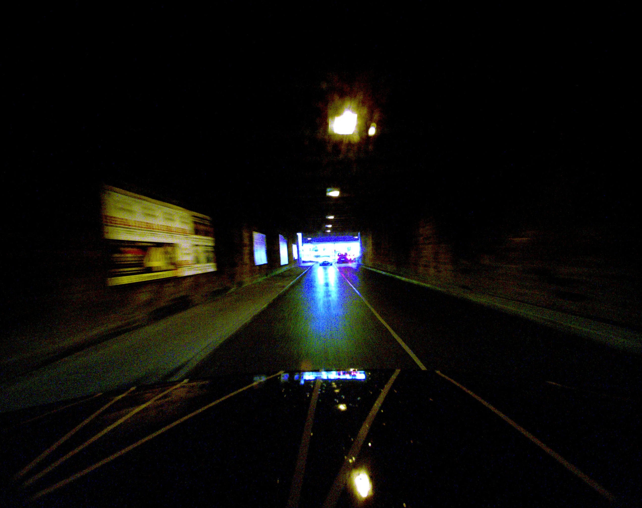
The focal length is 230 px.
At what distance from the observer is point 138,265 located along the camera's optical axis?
451cm

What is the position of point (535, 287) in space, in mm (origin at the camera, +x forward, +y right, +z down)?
(5246, 4956, 707)

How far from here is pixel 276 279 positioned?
548 inches

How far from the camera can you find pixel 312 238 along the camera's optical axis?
130 feet

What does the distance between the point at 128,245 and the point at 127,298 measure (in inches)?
39.7

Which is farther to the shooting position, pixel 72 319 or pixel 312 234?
pixel 312 234

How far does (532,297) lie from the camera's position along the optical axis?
5.31 metres

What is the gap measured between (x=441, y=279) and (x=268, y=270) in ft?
32.2

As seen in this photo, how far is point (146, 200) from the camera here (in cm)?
486

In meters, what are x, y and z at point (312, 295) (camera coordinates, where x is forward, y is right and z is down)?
(9.31, -0.42, 1.59)

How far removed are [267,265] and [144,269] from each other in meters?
9.79

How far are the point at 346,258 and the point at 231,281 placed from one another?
2789 cm

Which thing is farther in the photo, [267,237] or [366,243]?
[366,243]

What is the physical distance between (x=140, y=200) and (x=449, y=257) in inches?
388

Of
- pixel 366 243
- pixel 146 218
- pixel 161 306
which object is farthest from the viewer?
pixel 366 243

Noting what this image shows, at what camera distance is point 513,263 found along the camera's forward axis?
586 centimetres

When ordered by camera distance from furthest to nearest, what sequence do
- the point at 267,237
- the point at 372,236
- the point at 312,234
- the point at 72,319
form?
the point at 312,234, the point at 372,236, the point at 267,237, the point at 72,319

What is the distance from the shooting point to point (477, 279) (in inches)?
286

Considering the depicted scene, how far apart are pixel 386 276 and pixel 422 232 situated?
458 cm

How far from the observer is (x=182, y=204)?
20.1 feet

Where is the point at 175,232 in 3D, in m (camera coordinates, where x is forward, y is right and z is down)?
(5.70, -3.71, -0.61)

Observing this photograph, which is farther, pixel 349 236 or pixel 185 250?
pixel 349 236

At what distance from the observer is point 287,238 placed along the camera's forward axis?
73.4ft
